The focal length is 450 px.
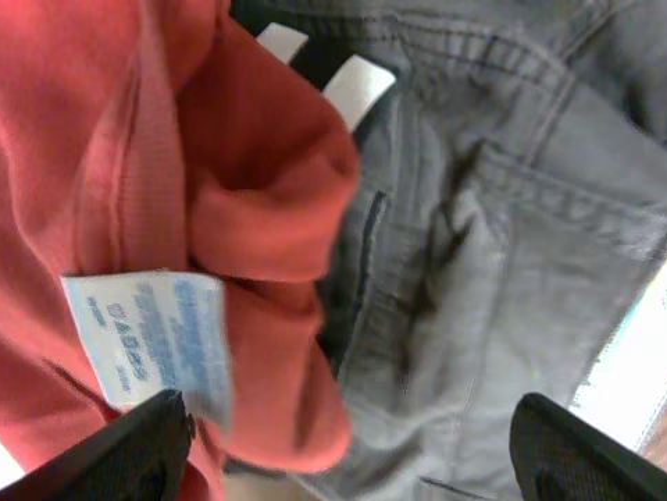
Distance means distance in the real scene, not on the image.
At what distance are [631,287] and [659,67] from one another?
0.06 m

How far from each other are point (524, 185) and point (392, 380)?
0.301 feet

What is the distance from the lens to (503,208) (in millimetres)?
126

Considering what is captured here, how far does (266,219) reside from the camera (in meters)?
0.11

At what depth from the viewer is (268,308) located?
0.12 meters

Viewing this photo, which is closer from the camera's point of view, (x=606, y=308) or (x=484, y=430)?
(x=606, y=308)

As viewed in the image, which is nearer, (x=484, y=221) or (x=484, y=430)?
(x=484, y=221)

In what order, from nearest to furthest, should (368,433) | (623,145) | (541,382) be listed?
(623,145) → (541,382) → (368,433)

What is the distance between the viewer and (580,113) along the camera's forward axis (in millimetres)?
110

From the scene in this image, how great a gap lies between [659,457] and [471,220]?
145 millimetres

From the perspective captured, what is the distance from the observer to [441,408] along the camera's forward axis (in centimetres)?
17.3

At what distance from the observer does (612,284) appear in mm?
120

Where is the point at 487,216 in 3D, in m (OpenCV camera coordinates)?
(0.045, -0.010, 0.129)

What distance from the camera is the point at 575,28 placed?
0.370 feet

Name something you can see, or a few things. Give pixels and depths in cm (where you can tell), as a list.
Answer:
- white care label [152, 341]
- T-shirt [77, 167]
- grey garment [506, 237]: 12.9 cm

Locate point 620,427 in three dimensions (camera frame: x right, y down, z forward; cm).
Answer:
(10.6, 6.5, 16.1)

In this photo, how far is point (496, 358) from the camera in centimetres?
15.8

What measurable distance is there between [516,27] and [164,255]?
4.14 inches
